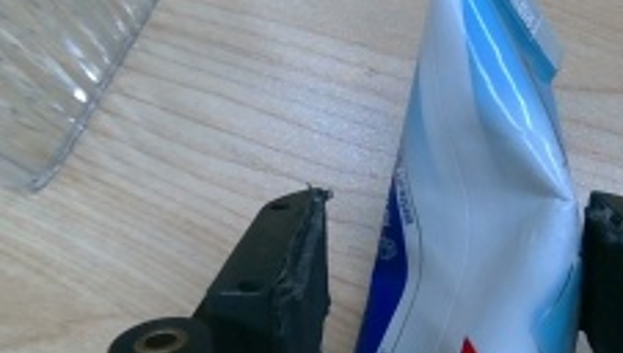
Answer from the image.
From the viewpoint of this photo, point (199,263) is 133mm away.
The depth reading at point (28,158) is 136mm.
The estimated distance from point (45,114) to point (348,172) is 64mm.
